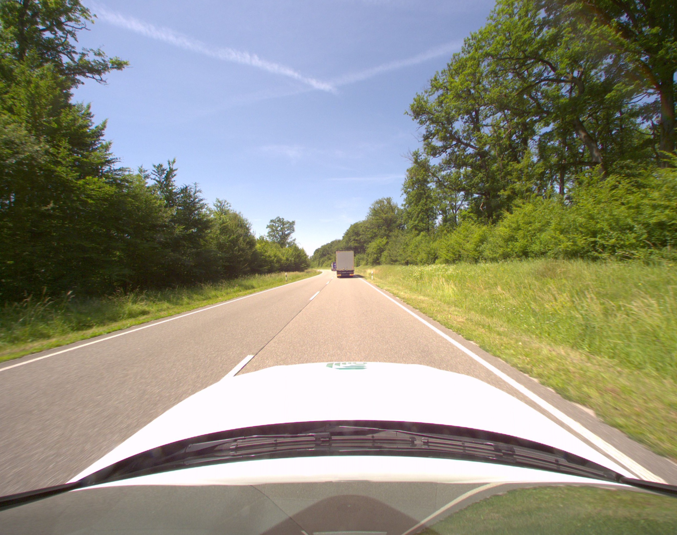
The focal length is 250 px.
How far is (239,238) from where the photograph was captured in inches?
1228

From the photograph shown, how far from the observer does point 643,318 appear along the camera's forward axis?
14.8ft

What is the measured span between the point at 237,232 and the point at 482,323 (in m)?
28.3

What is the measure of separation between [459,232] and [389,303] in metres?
15.6

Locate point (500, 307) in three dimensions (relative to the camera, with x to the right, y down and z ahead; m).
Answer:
(5.29, 1.37, 8.51)

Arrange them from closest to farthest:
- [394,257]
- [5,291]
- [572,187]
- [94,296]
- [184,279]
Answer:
[5,291] → [94,296] → [572,187] → [184,279] → [394,257]

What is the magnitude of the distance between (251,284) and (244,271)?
35.3ft

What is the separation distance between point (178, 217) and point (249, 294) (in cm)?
910

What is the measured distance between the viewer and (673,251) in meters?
6.79

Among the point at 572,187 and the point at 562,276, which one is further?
the point at 572,187

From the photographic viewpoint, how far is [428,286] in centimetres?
1627

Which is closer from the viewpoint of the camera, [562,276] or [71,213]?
[562,276]

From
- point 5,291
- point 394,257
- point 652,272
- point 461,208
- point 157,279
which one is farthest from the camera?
point 461,208

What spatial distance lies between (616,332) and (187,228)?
24496mm

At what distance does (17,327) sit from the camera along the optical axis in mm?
6353

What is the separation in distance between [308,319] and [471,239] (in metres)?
15.5

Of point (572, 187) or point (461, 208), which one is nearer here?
point (572, 187)

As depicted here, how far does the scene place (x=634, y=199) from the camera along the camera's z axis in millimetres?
8159

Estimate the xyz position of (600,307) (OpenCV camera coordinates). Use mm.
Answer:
(6039, 954, 5948)

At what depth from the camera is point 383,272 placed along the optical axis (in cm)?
4105

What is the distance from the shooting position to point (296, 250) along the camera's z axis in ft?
237

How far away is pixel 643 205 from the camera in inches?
329

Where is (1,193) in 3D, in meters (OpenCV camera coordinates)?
(-11.58, -2.41, 8.58)
